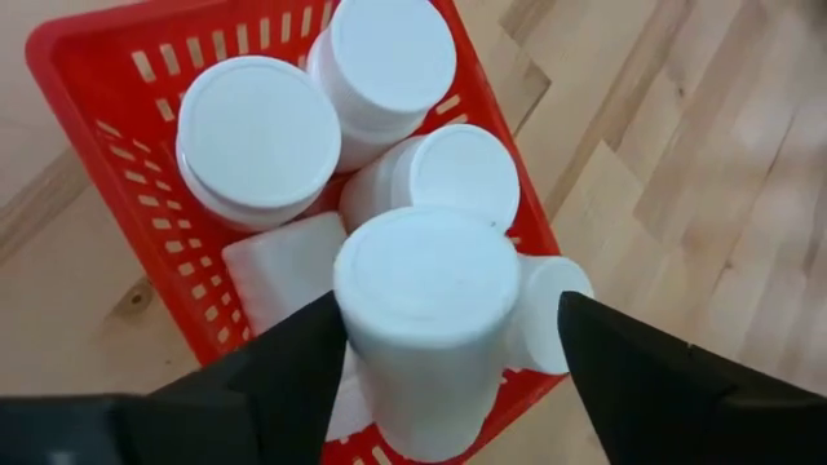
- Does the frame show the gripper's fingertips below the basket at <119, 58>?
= yes
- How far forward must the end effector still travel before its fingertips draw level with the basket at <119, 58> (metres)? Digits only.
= 0.020
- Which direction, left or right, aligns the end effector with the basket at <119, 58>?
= left
